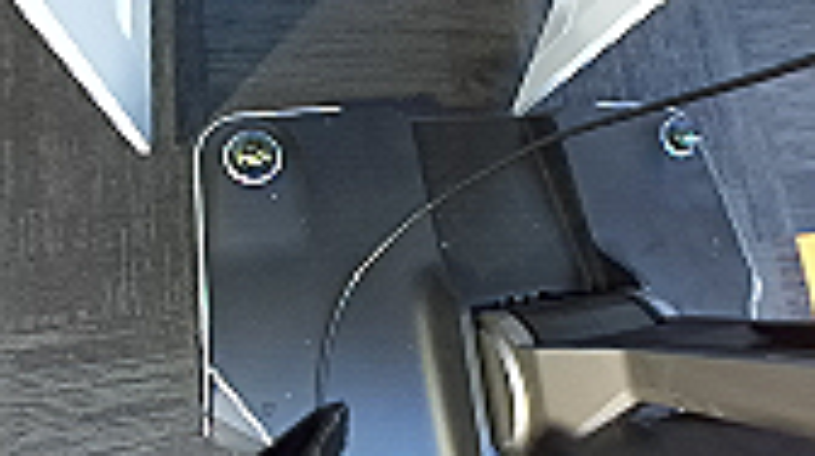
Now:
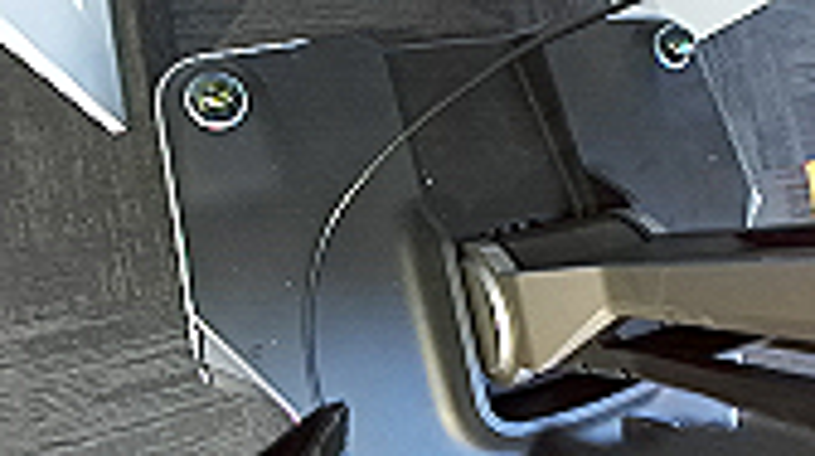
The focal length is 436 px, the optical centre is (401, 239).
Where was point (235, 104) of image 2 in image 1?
[269, 161]
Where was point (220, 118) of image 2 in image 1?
[254, 173]
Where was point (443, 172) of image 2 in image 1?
[461, 240]
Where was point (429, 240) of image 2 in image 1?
[446, 306]
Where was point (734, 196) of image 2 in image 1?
[736, 280]
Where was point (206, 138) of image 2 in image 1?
[239, 191]
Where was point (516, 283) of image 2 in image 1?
[535, 360]
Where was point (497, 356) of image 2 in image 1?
[511, 433]
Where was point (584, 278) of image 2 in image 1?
[606, 362]
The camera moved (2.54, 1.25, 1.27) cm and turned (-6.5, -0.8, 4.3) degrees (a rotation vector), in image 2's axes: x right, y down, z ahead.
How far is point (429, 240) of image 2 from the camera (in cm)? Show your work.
Match in image 1: (446, 306)
Lens distortion: small
Corrected for the turn = (446, 306) rotated by (6.5, 0.8, -4.3) degrees = (455, 252)
Disparity in x = 455 - 429 = 26 px
Pixels from centre = 455 - 401 = 54 px
Depth = (focal length * move right - pixels from centre * move ahead) / disparity = (436 * 2.54 - 54 * 1.27) / 26 = (1107.44 - 68.58) / 26 = 1038.86 / 26 = 40.0 cm
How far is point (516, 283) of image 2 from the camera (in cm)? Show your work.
Match in image 1: (535, 360)
Lens distortion: small
Corrected for the turn = (535, 360) rotated by (6.5, 0.8, -4.3) degrees = (545, 298)
Disparity in x = 545 - 516 = 29 px
Pixels from centre = 545 - 401 = 144 px
Depth = (focal length * move right - pixels from centre * move ahead) / disparity = (436 * 2.54 - 144 * 1.27) / 29 = (1107.44 - 182.88) / 29 = 924.56 / 29 = 31.9 cm
